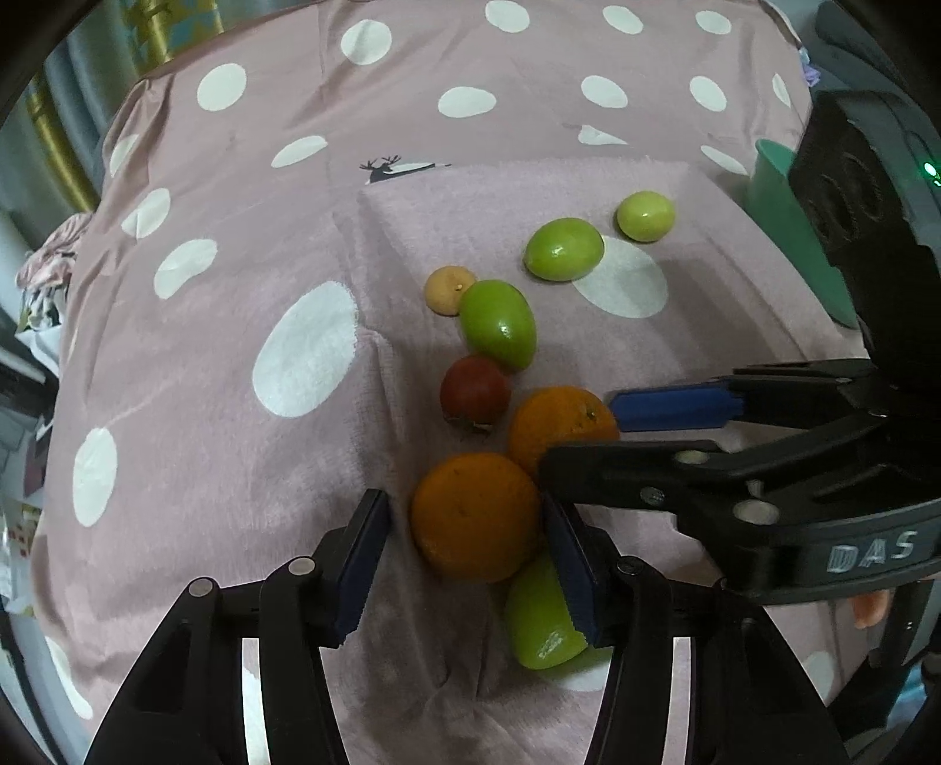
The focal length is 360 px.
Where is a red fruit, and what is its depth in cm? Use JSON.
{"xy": [475, 389], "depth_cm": 14.5}
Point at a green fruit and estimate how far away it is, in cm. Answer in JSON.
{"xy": [539, 620], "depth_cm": 9.5}
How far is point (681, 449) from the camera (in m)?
0.076
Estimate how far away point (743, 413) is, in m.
0.114
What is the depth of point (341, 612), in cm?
6.6
